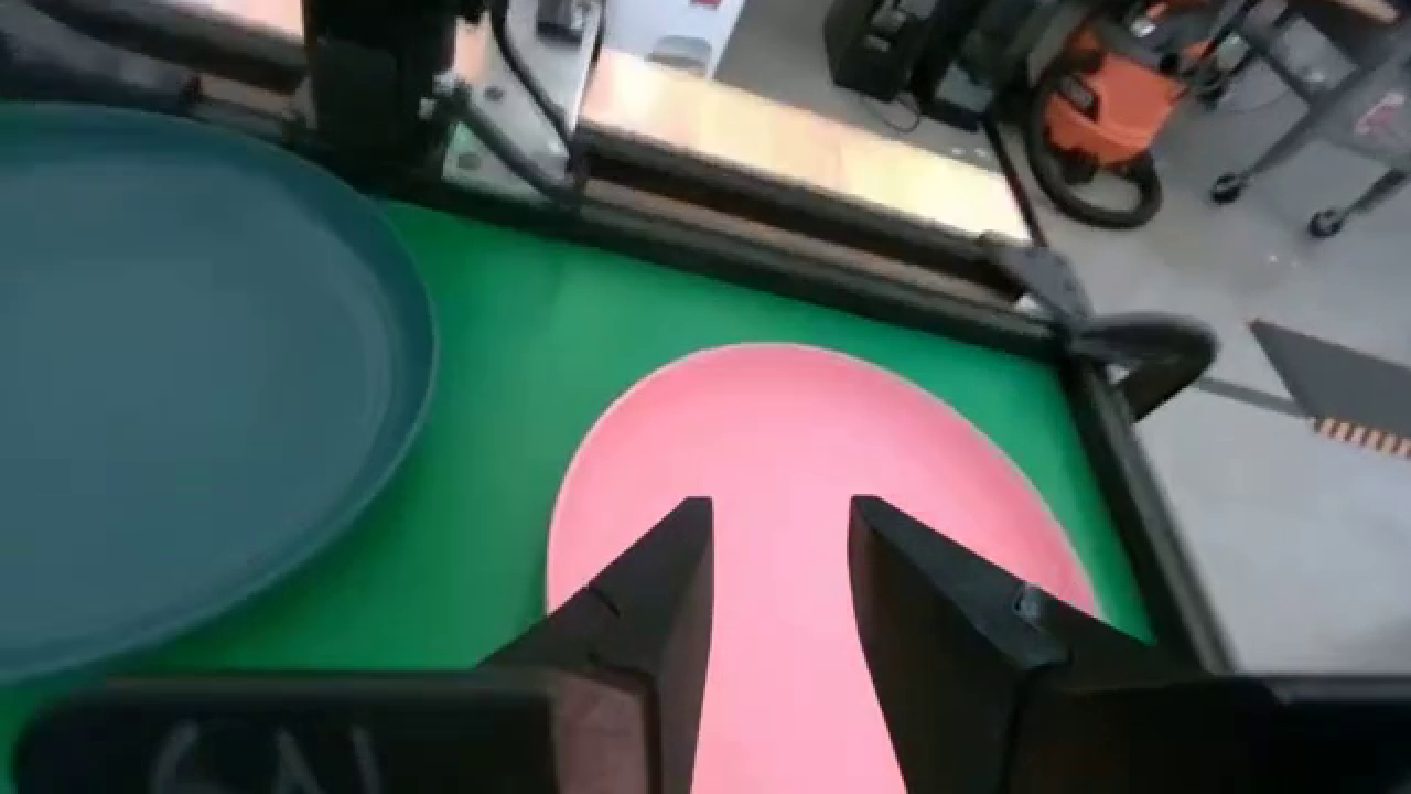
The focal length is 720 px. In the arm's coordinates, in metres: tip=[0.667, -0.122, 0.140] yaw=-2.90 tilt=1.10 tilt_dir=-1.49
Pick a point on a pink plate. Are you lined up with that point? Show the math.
Pink plate: at (816, 466)
Going straight down, the gripper lands at: (605, 755)
Gap right in the picture ~ 0.073 m
Gap up in the picture ~ 0.114 m
Picture right, in the arm's axes = (cos(yaw), sin(yaw)) = (cos(-2.90), sin(-2.90)) = (-0.971, -0.239)
Picture up, in the arm's axes = (-sin(yaw), cos(yaw)) = (0.239, -0.971)
Move = gap right * picture right + gap up * picture up = 0.073 * (-0.971, -0.239) + 0.114 * (0.239, -0.971) = (-0.044, -0.128) m
New position = tip + move = (0.667, -0.122) + (-0.044, -0.128) = (0.623, -0.250) m
Length of the move = sqrt((-0.044)**2 + (-0.128)**2) = 0.135 m
Lined up (within 0.02 m)? 0.135 >= 0.02, so no
